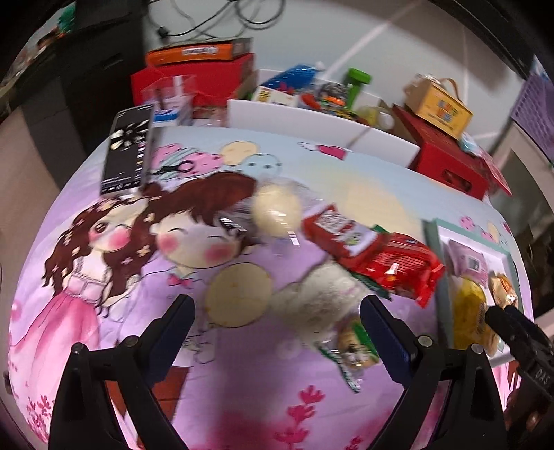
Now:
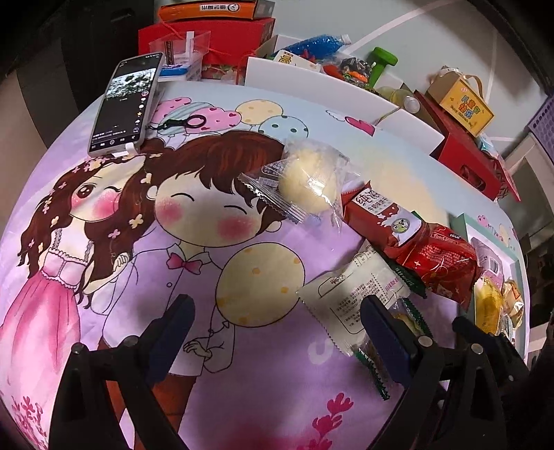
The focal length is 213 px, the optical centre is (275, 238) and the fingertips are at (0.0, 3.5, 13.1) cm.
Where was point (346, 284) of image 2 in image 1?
[307, 291]
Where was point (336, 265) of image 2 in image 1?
[302, 277]
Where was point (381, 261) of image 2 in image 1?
[341, 271]
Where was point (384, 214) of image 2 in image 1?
[341, 231]
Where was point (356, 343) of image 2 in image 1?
[320, 340]
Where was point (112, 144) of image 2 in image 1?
[120, 188]
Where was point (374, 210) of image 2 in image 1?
[332, 229]
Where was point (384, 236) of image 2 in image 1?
[338, 249]
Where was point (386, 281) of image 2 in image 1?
[345, 288]
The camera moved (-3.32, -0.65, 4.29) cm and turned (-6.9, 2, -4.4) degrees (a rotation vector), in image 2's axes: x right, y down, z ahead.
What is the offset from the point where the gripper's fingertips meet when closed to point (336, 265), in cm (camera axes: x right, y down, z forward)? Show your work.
Match in image 1: (302, 277)
Lens distortion: small
With the camera's turn undone = (302, 277) rotated by (6.9, -2, 4.4) degrees = (292, 252)
Disparity in x = 292 - 336 = -44 px
Pixels from centre = 292 - 275 = 17 px
Depth = (focal length * move right - pixels from centre * move ahead) / disparity = (213 * (-3.32) - 17 * 4.29) / (-44) = (-707.16 - 72.93) / (-44) = -780.09 / (-44) = 17.7 cm
Right of the camera = (x - centre x) * depth / focal length = (336 - 275) * 17.7 / 213 = 5.1 cm
Down from the camera = (y - centre y) * depth / focal length = (265 - 238) * 17.7 / 213 = 2.2 cm
Offset = (right, down, depth) - fingertips = (5.1, 2.2, 17.7) - (0.0, 3.5, 13.1) = (5.1, -1.3, 4.6) cm
Between the fingers? no
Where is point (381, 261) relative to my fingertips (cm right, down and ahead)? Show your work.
Match in image 1: (341, 271)
Lens distortion: too large to triangulate
Depth ≈ 16.0 cm
Right of the camera ≈ 8.8 cm
Down from the camera ≈ 2.0 cm
Offset = (right, down, depth) - fingertips = (8.8, 2.0, 16.0) - (0.0, 3.5, 13.1) = (8.8, -1.5, 2.9) cm
Between the fingers? no
